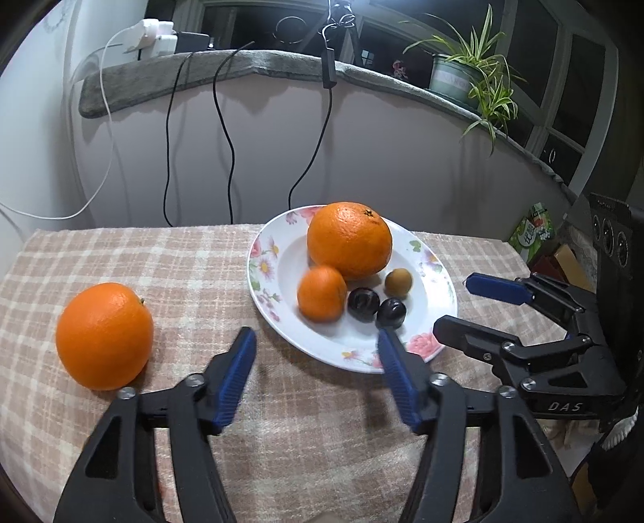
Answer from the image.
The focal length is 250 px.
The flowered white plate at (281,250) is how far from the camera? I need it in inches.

roughly 8.2 in

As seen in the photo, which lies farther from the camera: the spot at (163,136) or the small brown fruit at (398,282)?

the spot at (163,136)

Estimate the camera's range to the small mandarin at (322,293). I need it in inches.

roughly 6.5 in

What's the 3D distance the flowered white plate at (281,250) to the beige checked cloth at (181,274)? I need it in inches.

roughly 3.6 in

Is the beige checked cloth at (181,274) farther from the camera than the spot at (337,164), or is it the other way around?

the spot at (337,164)

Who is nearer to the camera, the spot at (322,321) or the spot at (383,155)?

the spot at (322,321)

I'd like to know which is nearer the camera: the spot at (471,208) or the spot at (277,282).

the spot at (277,282)

